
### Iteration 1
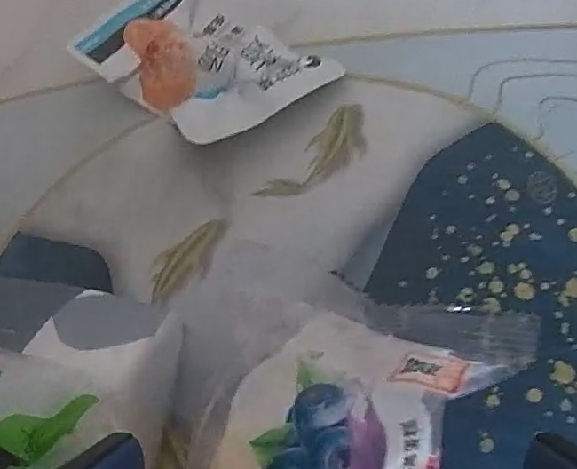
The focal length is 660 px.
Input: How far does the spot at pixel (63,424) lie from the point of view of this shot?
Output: ~0.156 m

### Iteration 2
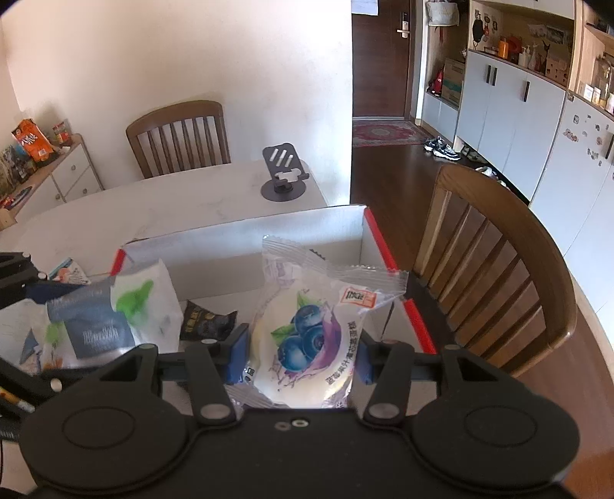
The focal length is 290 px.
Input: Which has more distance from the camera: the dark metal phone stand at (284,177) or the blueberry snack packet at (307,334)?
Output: the dark metal phone stand

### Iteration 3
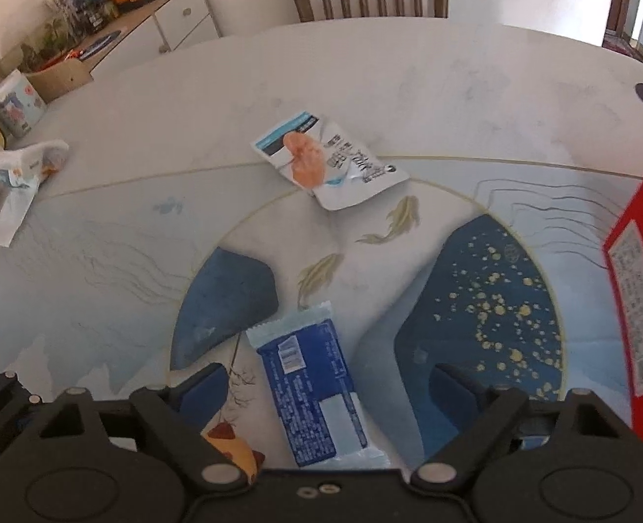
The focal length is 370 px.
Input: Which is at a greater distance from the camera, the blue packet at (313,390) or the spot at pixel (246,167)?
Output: the spot at pixel (246,167)
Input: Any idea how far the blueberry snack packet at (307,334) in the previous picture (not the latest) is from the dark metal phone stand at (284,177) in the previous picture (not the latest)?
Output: ~0.378 m
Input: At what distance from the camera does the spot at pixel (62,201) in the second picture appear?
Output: ~0.866 m
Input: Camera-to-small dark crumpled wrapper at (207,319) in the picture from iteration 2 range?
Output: ~0.294 m
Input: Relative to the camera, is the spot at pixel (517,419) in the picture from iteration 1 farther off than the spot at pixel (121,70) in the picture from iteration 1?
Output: no
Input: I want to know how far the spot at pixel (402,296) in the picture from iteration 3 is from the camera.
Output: ~0.213 m
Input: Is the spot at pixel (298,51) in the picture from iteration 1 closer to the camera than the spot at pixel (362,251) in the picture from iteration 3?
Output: no
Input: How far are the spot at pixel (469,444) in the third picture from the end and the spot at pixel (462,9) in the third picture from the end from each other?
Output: ~0.189 m
